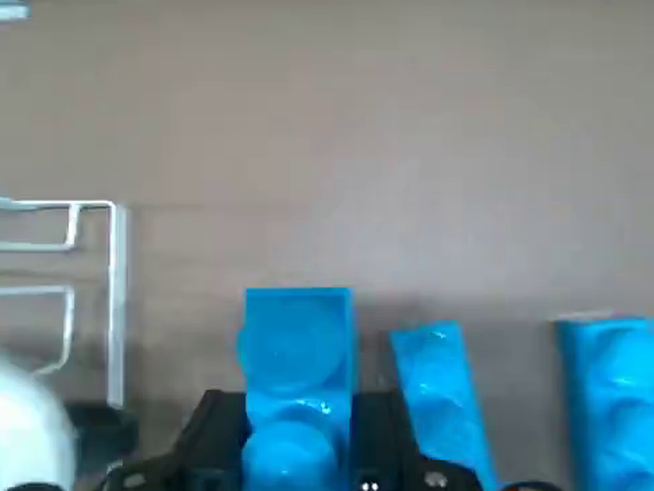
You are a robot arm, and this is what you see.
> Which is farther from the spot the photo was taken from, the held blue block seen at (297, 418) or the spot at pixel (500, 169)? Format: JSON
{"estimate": "spot at pixel (500, 169)"}
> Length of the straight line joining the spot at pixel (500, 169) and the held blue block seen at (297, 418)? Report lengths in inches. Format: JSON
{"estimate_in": 8.4}
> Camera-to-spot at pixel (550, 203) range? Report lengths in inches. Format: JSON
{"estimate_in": 11.2}
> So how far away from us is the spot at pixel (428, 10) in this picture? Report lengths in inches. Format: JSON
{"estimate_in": 11.8}
